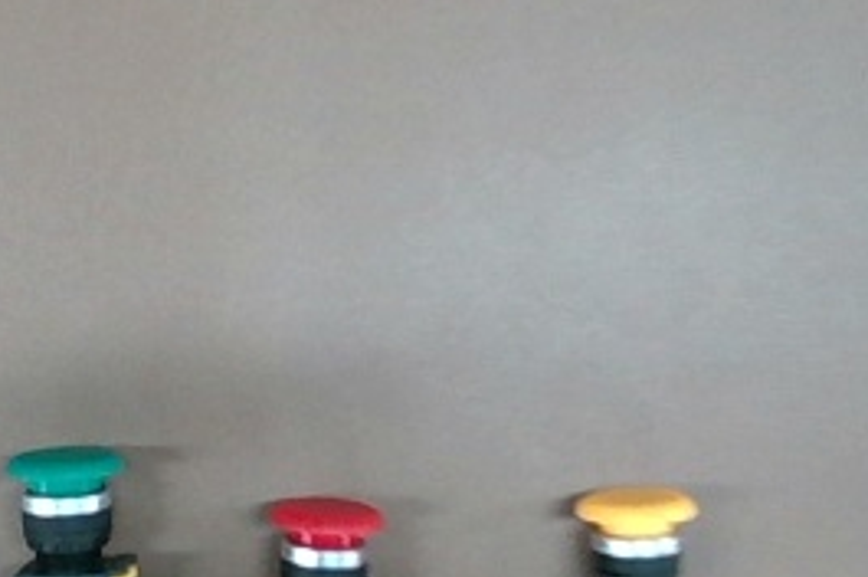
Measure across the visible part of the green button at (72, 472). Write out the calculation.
True span: about 3.6 cm
Endpoints: (8, 472), (122, 472)
Apparent span = 122 - 8 = 114 px
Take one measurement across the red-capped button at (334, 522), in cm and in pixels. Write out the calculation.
True span: about 3.6 cm
Endpoints: (273, 522), (384, 522)
Apparent span = 384 - 273 = 111 px
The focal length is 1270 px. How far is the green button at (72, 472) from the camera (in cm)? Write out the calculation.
Depth = focal length * true span / apparent span = 1270 * 3.6 / 114 = 40.1 cm
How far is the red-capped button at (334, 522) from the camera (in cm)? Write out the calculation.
Depth = focal length * true span / apparent span = 1270 * 3.6 / 111 = 41.2 cm
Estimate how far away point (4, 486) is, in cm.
43.6
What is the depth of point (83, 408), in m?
0.436
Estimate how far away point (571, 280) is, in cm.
43.8
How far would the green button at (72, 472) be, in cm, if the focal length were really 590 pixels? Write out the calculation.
Depth = focal length * true span / apparent span = 590 * 3.6 / 114 = 18.6 cm
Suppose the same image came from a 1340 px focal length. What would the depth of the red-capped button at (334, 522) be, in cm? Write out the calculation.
Depth = focal length * true span / apparent span = 1340 * 3.6 / 111 = 43.5 cm
